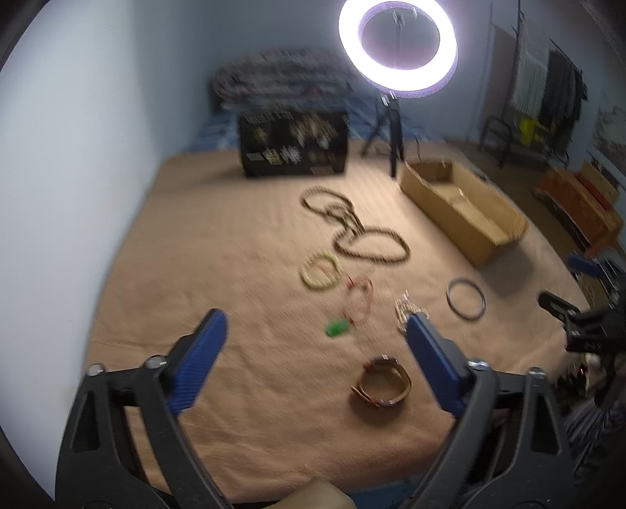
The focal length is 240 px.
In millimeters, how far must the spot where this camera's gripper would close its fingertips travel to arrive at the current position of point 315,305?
171

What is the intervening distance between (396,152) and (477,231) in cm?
29.6

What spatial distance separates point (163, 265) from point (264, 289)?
0.18 metres

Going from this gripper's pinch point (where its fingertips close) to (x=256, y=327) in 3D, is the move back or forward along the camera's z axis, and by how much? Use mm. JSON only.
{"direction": "forward", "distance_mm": 143}

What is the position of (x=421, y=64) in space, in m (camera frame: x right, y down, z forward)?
(0.237, -0.404, 0.379)

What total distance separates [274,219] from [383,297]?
8.77 inches

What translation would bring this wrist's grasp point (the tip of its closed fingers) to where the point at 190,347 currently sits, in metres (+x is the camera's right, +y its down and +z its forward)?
(-0.048, 0.004, -0.051)

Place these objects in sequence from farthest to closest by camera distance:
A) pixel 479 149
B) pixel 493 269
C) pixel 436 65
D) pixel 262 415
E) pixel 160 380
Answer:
pixel 479 149
pixel 436 65
pixel 493 269
pixel 262 415
pixel 160 380

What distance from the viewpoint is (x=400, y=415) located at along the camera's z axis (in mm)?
199

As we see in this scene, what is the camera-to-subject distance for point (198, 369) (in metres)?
0.08

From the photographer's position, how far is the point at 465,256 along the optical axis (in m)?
0.36

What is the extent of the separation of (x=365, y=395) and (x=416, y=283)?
178mm

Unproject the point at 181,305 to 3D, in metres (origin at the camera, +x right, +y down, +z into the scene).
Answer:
(-0.180, 0.078, 0.285)

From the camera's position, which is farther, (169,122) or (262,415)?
(169,122)

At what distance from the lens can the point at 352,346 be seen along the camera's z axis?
26.0 cm

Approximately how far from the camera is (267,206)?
439 millimetres

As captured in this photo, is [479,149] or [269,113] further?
[479,149]

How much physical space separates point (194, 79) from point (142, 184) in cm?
61.1

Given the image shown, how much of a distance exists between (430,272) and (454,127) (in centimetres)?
216.7

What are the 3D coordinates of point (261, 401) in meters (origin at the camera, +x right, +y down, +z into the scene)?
(-0.055, 0.162, 0.212)

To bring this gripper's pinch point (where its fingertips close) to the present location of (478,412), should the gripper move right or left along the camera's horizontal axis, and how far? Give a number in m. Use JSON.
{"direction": "right", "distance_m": 0.048}

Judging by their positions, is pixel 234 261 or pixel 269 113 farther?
pixel 269 113

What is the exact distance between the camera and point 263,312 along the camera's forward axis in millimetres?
289

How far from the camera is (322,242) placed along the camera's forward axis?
374 millimetres

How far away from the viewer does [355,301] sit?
302 millimetres

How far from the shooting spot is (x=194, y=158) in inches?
23.44

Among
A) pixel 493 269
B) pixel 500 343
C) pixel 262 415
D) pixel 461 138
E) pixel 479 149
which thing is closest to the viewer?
pixel 262 415
